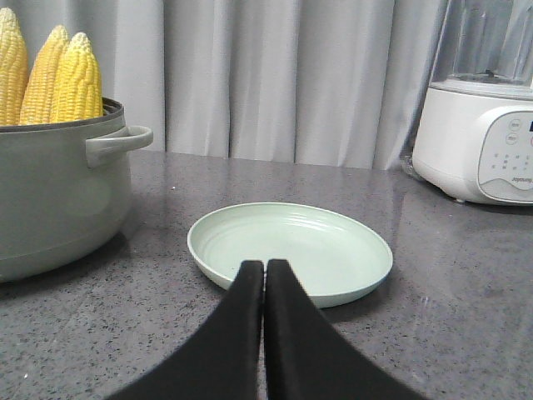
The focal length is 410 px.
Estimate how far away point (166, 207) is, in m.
0.549
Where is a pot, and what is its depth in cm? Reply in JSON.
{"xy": [65, 179], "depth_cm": 33.4}
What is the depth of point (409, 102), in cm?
77.9
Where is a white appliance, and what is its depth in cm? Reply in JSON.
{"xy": [472, 150], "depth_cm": 60.5}
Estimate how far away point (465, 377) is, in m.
0.293
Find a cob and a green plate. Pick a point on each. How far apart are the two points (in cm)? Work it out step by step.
Cob: pixel (13, 53), depth ≈ 44.3 cm
Green plate: pixel (339, 258), depth ≈ 42.7 cm
Offset in the image plane ≈ 40.6 cm
Depth offset = 44.3 - 42.7 = 1.6 cm
Distance = √(offset in the image plane² + depth offset²) = √(40.6² + 1.6²) = 40.6 cm
